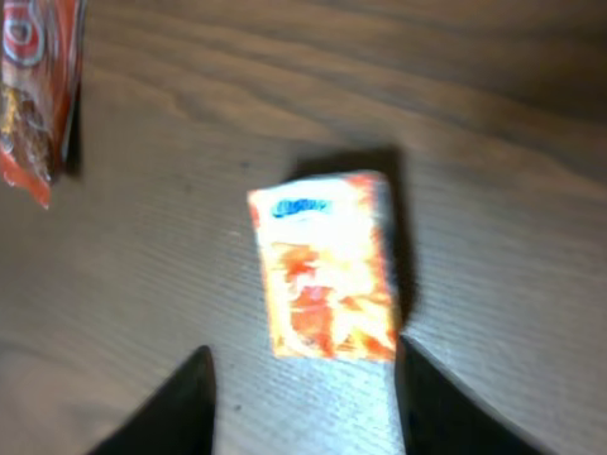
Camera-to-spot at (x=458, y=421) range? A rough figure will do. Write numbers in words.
sixty-one millimetres
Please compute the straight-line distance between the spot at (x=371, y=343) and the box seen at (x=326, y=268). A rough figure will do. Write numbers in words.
thirty-four millimetres
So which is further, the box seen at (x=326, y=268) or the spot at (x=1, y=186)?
the spot at (x=1, y=186)
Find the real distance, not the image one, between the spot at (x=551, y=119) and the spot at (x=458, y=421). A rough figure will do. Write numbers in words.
one hundred thirty millimetres
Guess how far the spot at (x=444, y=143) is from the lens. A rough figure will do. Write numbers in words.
one hundred sixty-five millimetres
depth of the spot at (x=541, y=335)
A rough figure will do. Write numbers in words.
one hundred sixty-one millimetres
